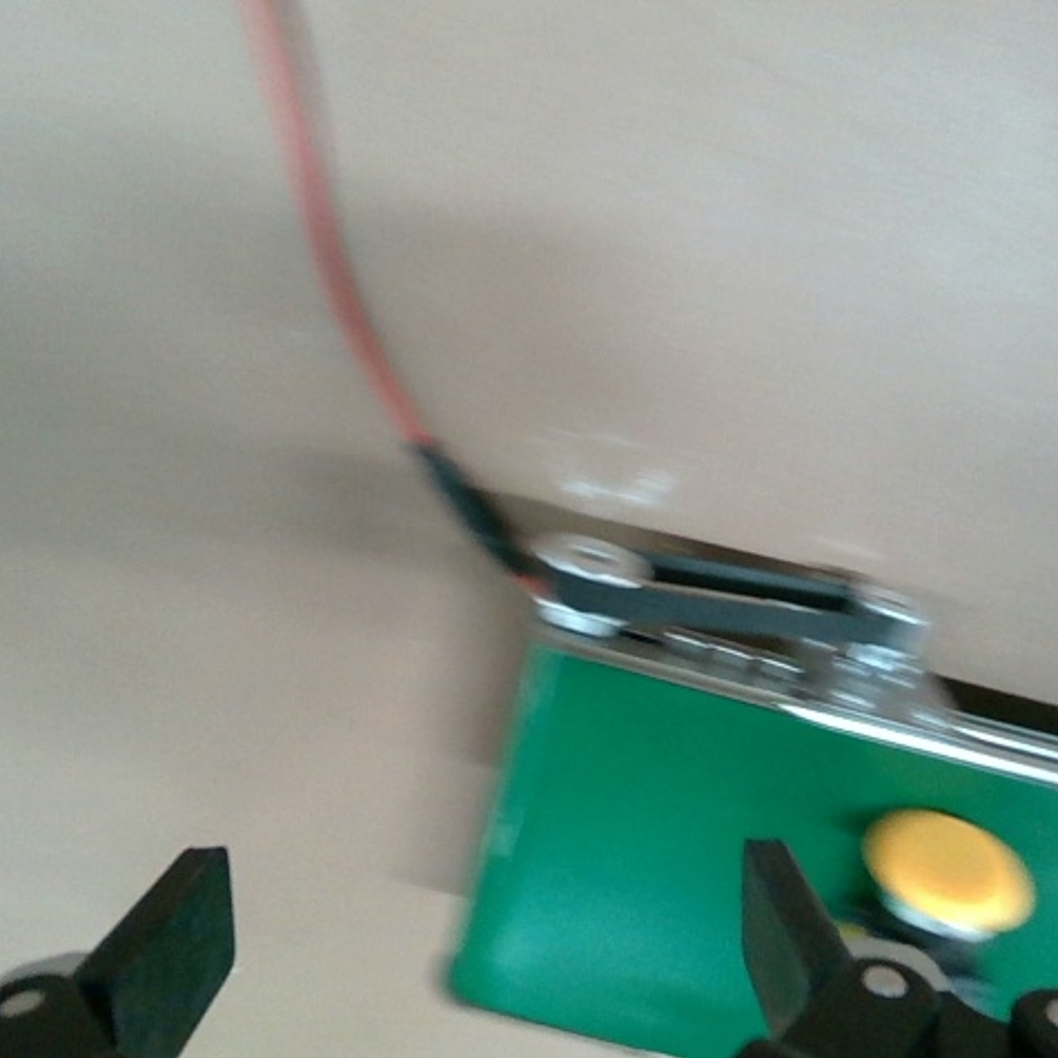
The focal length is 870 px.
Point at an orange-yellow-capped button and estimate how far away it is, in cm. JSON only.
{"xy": [952, 880], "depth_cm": 25.6}
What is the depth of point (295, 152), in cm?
27.3
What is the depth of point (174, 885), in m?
0.13
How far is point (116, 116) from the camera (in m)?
0.27
